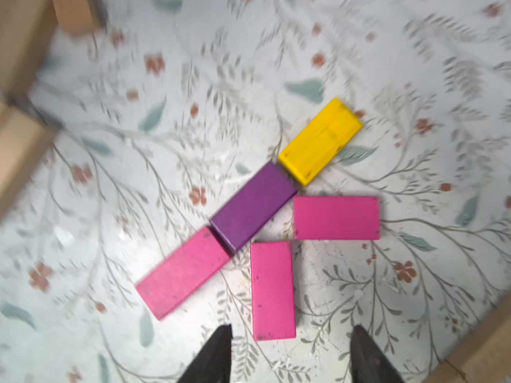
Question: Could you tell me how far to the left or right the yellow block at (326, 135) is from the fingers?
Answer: right 2.3 centimetres

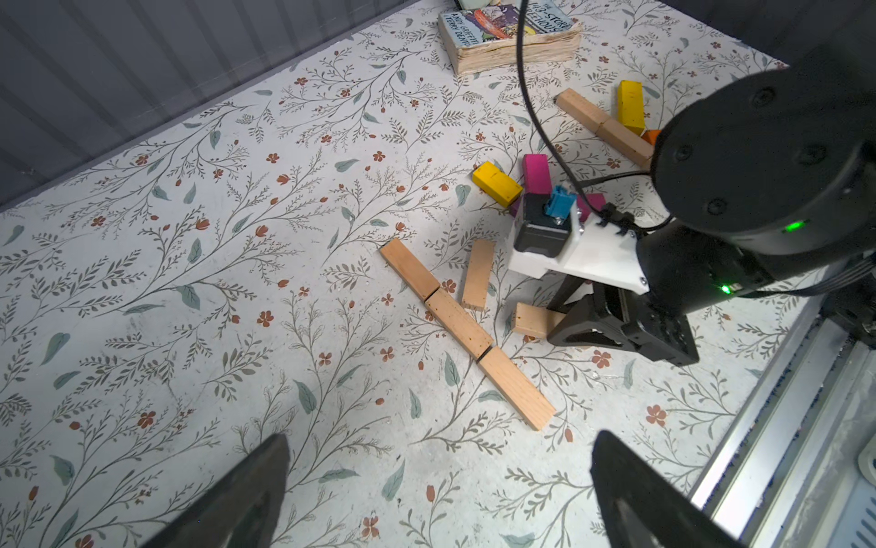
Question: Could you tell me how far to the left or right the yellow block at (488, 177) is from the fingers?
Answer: right 6.3 centimetres

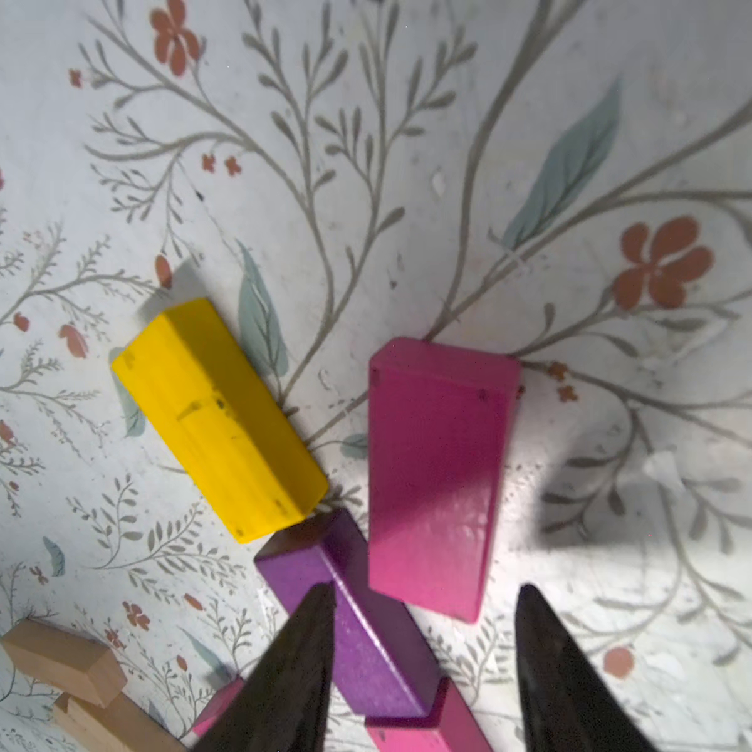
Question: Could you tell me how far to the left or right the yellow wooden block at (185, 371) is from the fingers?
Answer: left 6.0 centimetres

